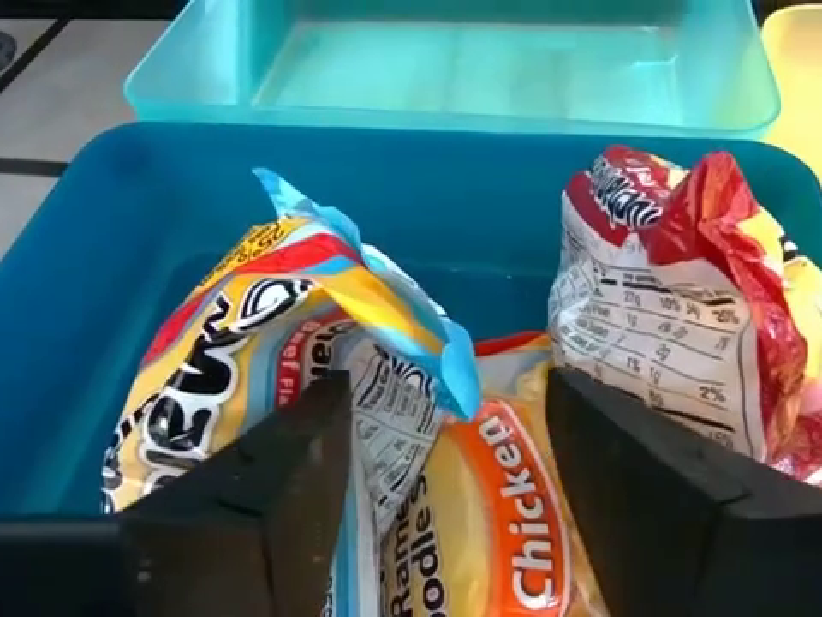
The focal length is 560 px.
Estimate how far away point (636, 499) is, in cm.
8.0
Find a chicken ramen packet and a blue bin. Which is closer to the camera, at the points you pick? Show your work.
Chicken ramen packet: at (305, 307), depth: about 9.6 cm
Blue bin: at (607, 67), depth: about 31.3 cm
Compare the depths: 9.6 < 31.3
Closer to the camera: chicken ramen packet
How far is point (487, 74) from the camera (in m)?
0.321
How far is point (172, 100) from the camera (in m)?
0.252
